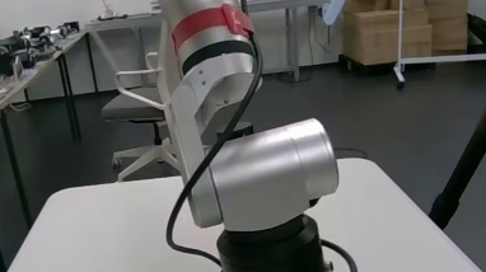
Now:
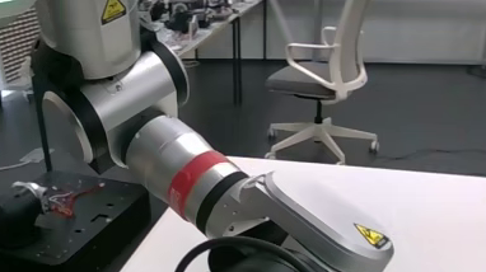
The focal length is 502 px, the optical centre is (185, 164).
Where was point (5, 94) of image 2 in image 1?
out of view
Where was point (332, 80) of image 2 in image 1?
[163, 101]
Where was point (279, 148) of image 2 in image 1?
[125, 174]
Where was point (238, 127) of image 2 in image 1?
[82, 162]
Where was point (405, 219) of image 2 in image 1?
hidden
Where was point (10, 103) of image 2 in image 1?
out of view
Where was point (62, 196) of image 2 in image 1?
out of view
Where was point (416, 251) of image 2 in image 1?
hidden
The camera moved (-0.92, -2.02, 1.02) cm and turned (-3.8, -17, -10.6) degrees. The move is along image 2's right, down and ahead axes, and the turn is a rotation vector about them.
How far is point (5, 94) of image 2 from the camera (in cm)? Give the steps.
In image 1: out of view, so can't triangulate
Depth by eye ≈ 391.3 cm
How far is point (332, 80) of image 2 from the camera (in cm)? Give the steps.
In image 1: (163, 101)
Lens distortion: small
Corrected for the turn = (163, 101) rotated by (3.8, 17, 10.6) degrees = (331, 75)
Shift in y = 75 − 80 = -5 px, too small to triangulate
Depth by eye ≈ 258.4 cm
